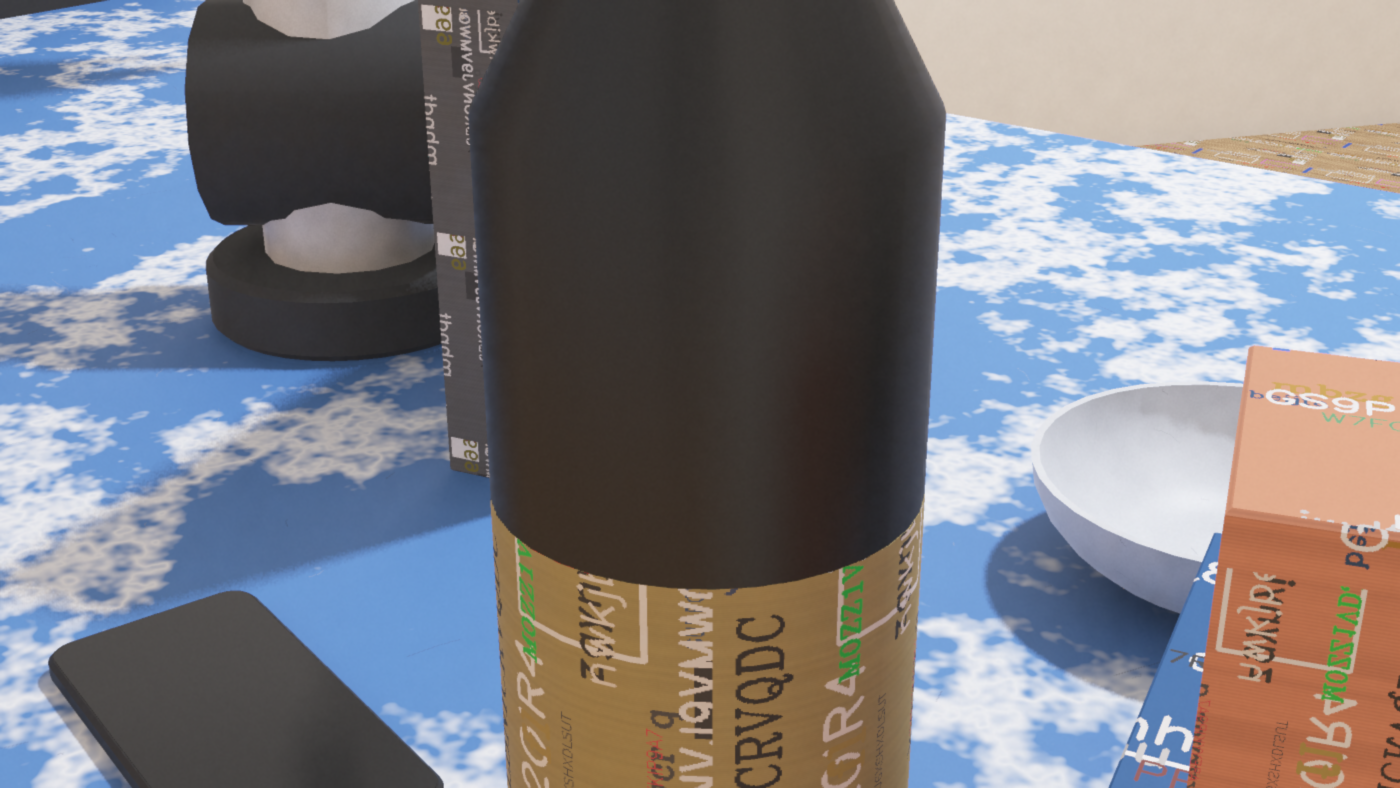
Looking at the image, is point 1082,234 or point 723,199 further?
point 1082,234

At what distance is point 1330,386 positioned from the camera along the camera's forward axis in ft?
0.811

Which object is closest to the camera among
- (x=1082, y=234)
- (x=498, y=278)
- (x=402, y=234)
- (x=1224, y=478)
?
(x=498, y=278)

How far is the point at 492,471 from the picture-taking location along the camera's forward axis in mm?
329

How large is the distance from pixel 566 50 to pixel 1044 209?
2.527 ft

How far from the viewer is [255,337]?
2.637 ft

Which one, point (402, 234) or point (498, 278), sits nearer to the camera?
point (498, 278)

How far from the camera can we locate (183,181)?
3.520ft

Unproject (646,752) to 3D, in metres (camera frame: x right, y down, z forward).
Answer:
(-0.010, 0.068, 0.320)

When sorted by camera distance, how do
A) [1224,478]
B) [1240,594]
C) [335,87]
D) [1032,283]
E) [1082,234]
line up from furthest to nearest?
[1082,234]
[1032,283]
[335,87]
[1224,478]
[1240,594]

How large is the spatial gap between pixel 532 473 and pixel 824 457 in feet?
0.178

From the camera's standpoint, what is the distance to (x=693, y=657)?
31.0 cm

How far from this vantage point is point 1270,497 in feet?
0.705

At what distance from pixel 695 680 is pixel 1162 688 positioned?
17.0cm

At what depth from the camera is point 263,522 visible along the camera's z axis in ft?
2.148

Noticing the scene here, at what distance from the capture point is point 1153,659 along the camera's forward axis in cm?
56.5

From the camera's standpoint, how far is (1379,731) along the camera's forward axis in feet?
0.711

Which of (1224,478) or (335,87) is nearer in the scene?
(1224,478)

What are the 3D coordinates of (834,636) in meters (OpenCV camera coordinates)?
(0.025, 0.045, 0.316)

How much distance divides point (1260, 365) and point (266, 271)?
0.635 meters

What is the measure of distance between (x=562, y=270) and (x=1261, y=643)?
13.0 cm

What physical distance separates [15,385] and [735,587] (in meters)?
0.573

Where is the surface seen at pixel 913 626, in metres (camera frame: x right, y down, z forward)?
(0.043, 0.047, 0.341)
